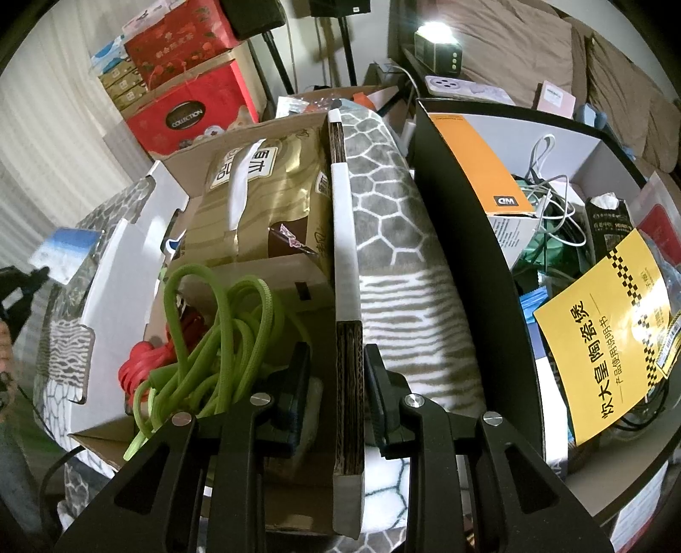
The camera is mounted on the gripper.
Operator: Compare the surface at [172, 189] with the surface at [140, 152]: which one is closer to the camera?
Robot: The surface at [172, 189] is closer.
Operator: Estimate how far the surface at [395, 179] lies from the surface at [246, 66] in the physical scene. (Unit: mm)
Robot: ~700 millimeters
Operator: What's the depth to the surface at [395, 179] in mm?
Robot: Close to 209 millimeters.
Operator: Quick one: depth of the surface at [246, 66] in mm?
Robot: Looks like 534 millimeters.
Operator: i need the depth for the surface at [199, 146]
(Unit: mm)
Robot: Depth: 189 millimeters.
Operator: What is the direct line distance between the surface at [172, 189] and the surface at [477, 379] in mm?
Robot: roughly 297 millimeters
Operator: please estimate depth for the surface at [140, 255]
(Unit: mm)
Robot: About 173 millimeters.
